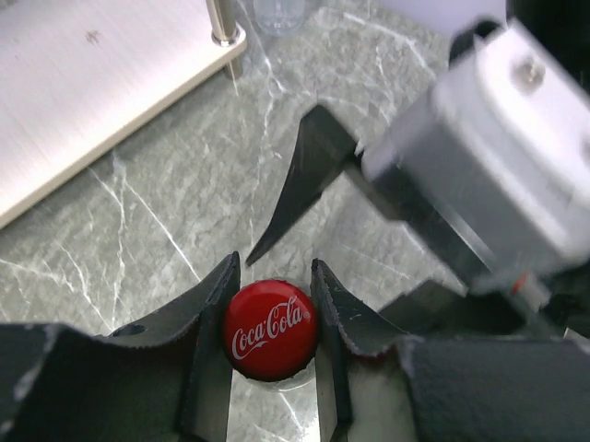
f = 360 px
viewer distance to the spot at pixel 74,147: 0.354 metres.
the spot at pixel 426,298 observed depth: 0.189 metres.
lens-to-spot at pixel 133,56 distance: 0.379 metres.
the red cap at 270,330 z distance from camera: 0.101 metres.
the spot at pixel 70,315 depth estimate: 0.378 metres.
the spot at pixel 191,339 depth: 0.073 metres.
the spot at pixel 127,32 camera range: 0.386 metres.
